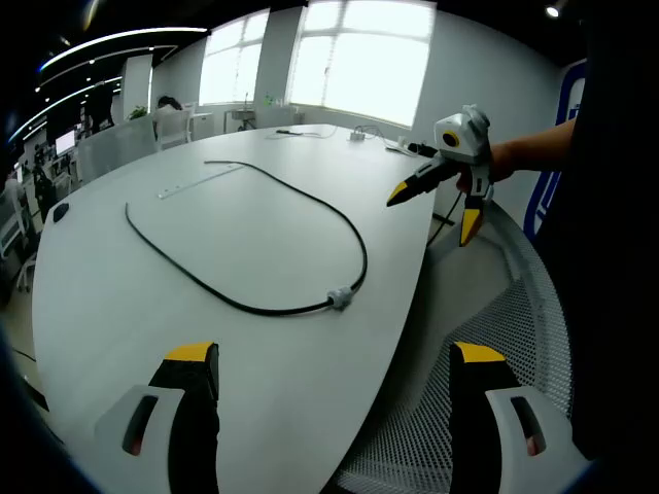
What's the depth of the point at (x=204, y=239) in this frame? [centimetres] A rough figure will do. approximately 32 cm
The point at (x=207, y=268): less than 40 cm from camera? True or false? true
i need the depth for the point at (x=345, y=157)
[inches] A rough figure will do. approximately 35 in
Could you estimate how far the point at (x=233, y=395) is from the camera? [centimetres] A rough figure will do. approximately 15 cm
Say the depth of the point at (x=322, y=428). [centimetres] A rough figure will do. approximately 15 cm
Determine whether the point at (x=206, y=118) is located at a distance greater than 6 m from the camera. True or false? false
